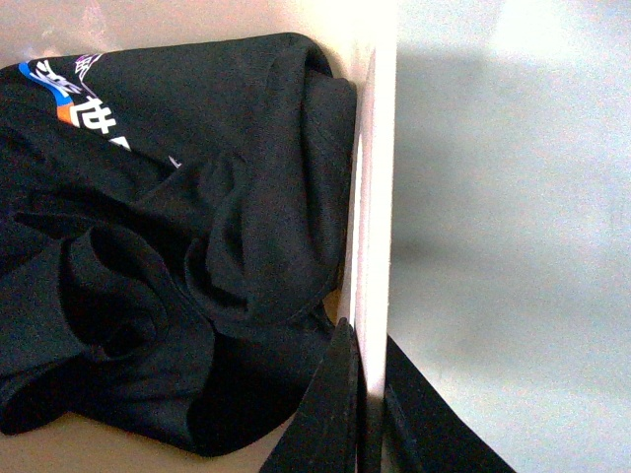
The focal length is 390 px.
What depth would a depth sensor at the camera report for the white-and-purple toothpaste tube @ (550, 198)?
No white-and-purple toothpaste tube in view, so I can't say.
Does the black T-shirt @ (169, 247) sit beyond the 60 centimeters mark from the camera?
no
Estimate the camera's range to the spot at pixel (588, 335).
about 32.6 centimeters
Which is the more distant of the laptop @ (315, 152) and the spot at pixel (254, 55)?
I can't find the laptop in this picture.
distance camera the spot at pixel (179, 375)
about 24.7 centimeters
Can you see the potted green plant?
no
